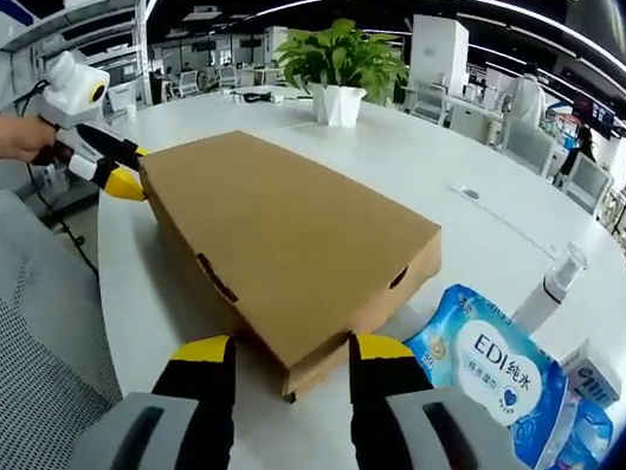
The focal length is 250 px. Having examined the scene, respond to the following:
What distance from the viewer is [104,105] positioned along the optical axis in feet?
4.623

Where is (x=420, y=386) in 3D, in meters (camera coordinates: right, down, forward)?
(0.038, 0.052, 0.068)

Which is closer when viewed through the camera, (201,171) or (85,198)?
(201,171)

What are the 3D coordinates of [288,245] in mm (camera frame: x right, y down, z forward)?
(-14, 6, 138)

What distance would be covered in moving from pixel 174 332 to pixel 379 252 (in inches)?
7.29

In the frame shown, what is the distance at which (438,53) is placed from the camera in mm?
3812

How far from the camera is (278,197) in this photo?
0.177 meters

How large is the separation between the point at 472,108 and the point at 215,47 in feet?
21.179

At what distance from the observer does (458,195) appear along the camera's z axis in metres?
0.419

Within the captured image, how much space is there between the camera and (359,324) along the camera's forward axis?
0.378 ft

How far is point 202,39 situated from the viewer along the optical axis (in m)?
4.746

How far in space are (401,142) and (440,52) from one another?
5.412 m

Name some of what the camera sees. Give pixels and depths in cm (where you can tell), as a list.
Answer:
- grey mesh chair (0,351)
- small carton (588,372)
- potted plant (341,65): 54.4 cm
- small white bottle (544,294)
- blue wipes pack (492,380)

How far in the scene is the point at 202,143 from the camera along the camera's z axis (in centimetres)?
26.6

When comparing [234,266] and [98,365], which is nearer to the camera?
[234,266]

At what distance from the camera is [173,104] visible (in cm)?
111.3

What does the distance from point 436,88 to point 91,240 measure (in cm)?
390.2

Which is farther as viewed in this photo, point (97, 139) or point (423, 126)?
point (423, 126)
